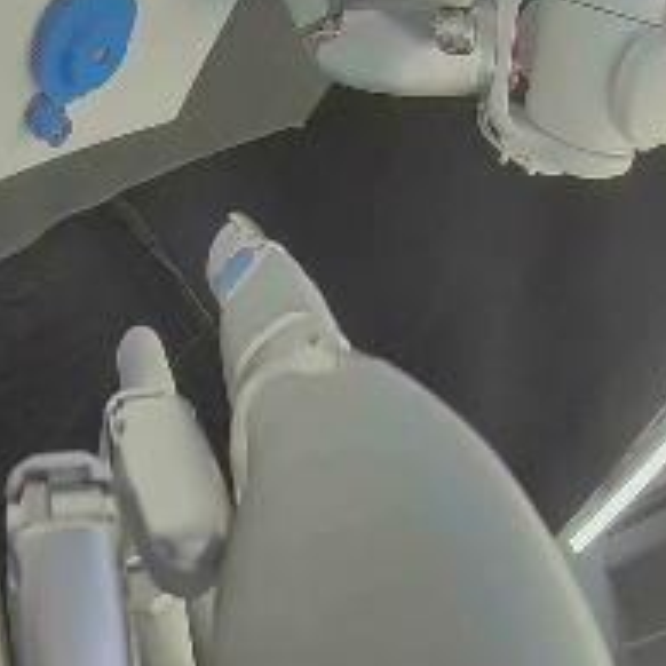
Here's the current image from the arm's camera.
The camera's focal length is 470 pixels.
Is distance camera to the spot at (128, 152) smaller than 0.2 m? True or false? False
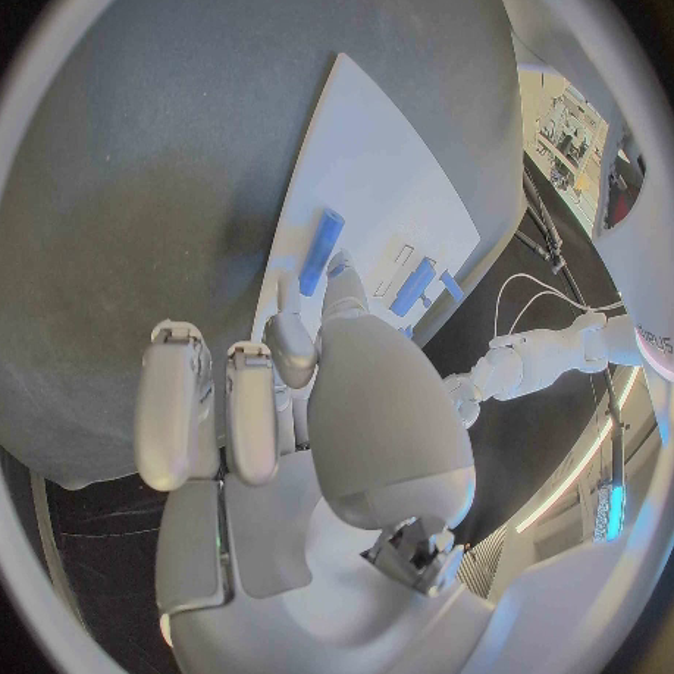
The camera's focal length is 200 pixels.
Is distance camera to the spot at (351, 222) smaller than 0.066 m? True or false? False
